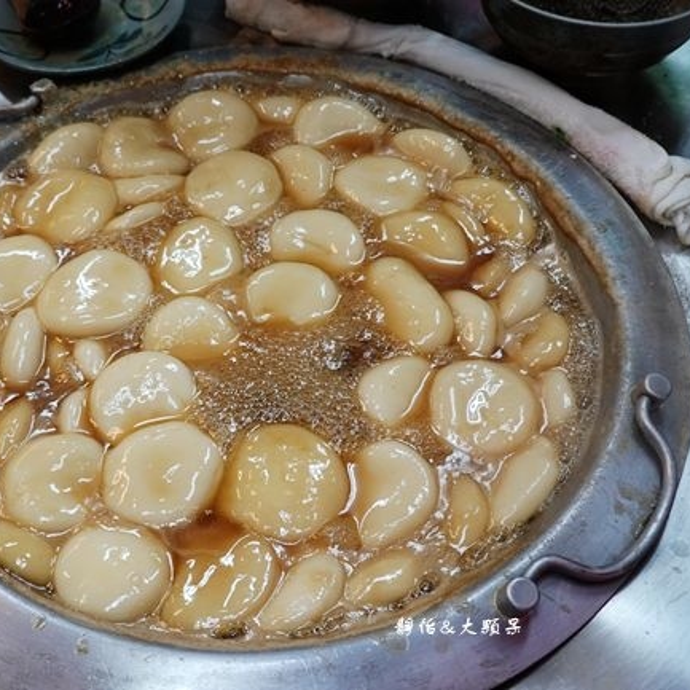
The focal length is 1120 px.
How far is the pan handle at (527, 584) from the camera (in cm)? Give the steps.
Edges: (667, 378), (507, 615)
True span ≈ 15.7 cm
Span in the image = sqrt((667 - 507)^2 + (615 - 378)^2) = 286 px
Distance = focal length * true span / span in the image = 1120 * 15.7 / 286 = 61.5 cm
